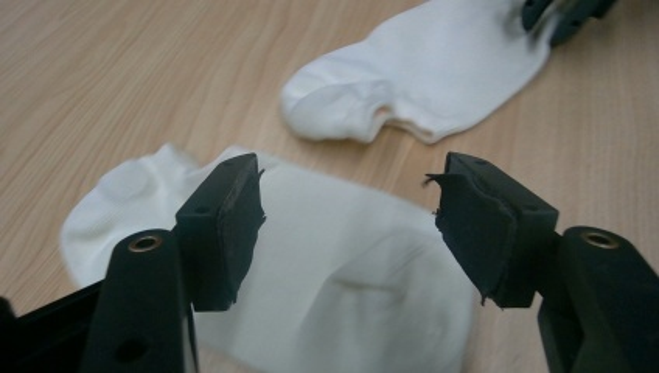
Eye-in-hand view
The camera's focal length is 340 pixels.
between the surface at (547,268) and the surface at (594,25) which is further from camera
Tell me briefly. The surface at (594,25) is more distant.
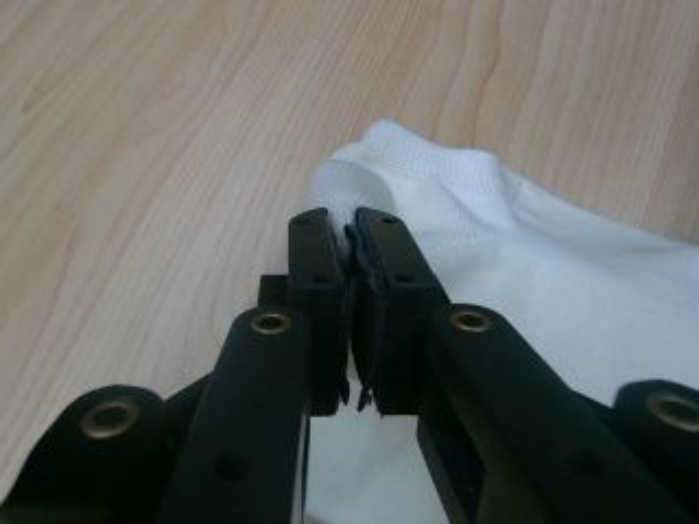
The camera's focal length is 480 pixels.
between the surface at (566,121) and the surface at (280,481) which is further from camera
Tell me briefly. The surface at (566,121) is more distant.
